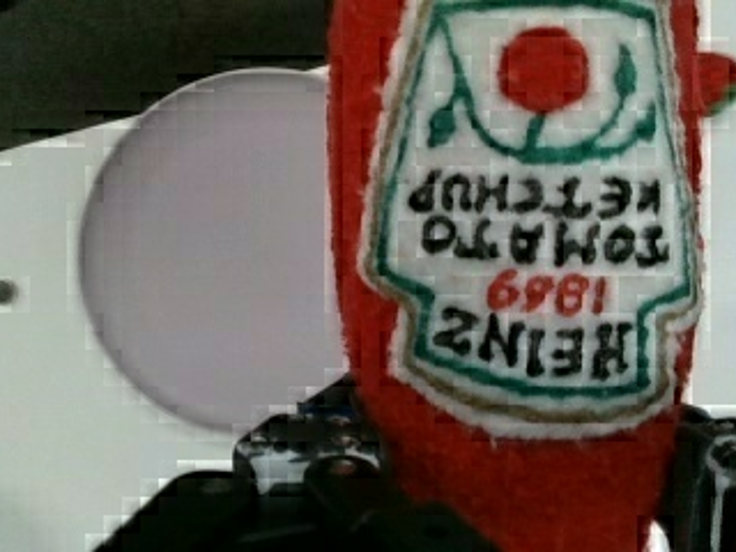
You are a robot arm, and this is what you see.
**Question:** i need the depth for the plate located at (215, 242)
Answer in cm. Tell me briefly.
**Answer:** Depth: 46.0 cm.

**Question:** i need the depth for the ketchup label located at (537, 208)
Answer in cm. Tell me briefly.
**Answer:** Depth: 11.0 cm.

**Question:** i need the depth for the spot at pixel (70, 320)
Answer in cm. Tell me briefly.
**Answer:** Depth: 46.6 cm.

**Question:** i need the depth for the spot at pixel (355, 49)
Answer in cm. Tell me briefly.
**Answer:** Depth: 11.4 cm.

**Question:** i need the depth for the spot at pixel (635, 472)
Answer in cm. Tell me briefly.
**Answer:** Depth: 12.3 cm.

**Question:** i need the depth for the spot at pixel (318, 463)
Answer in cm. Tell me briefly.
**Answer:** Depth: 11.1 cm.

